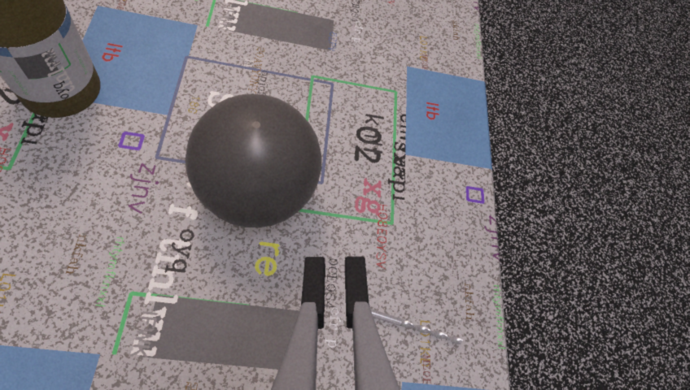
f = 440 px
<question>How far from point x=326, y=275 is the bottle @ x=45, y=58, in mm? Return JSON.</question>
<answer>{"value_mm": 180}</answer>
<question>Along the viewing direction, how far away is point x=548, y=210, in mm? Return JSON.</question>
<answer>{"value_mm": 1121}</answer>
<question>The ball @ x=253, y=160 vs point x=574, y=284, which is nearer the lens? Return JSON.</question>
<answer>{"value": "ball @ x=253, y=160"}</answer>
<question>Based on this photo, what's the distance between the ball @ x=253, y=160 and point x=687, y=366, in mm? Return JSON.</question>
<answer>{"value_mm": 1232}</answer>
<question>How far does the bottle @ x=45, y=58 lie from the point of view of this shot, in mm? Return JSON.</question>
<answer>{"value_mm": 219}</answer>
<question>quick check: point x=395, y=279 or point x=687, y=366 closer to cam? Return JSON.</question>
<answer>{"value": "point x=395, y=279"}</answer>
